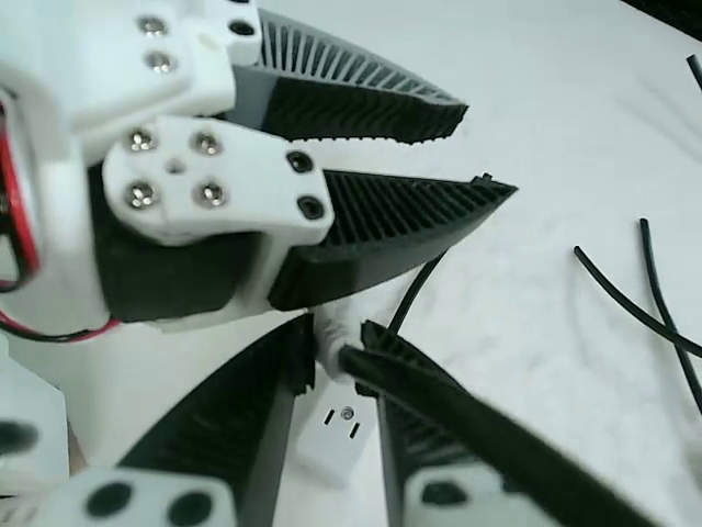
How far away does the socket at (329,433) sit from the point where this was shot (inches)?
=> 8.4in
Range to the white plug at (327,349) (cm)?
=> 12.3cm
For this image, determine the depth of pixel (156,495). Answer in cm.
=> 7.0cm
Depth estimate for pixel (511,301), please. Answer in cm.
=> 25.4cm
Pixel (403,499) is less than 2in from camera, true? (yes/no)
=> no
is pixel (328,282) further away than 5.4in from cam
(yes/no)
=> no
